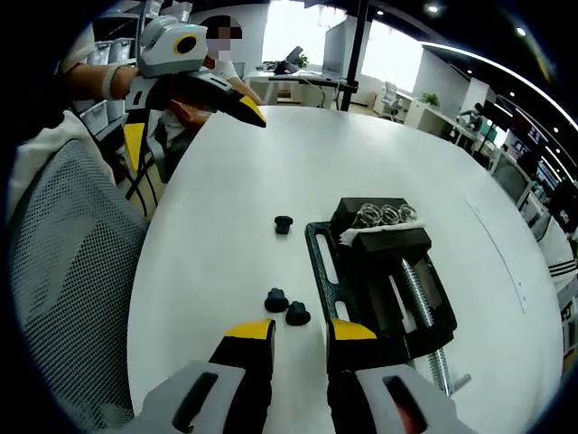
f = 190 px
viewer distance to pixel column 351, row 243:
16 cm.
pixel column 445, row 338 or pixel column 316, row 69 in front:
Pixel column 445, row 338.
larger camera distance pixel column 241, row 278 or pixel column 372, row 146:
Pixel column 372, row 146.
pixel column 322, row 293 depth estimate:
15 cm.
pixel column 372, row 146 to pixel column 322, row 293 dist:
36 cm.
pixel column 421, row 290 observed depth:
12 cm.
